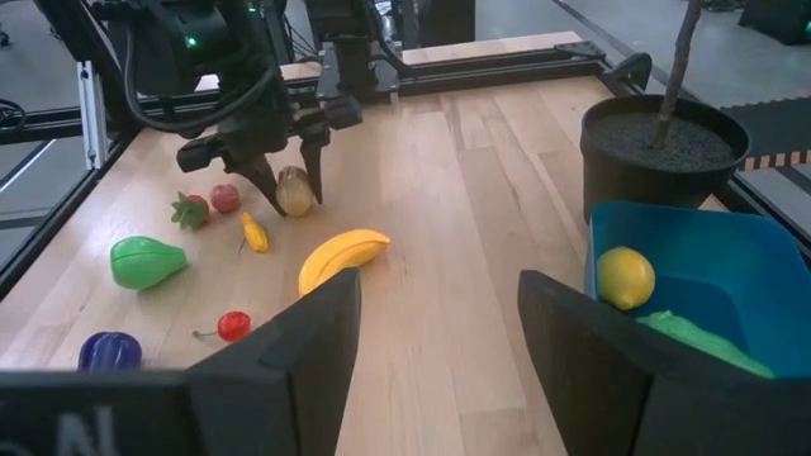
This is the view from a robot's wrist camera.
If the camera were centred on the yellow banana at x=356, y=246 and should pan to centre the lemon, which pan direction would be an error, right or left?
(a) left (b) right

a

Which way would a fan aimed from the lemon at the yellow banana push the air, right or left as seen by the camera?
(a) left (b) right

a

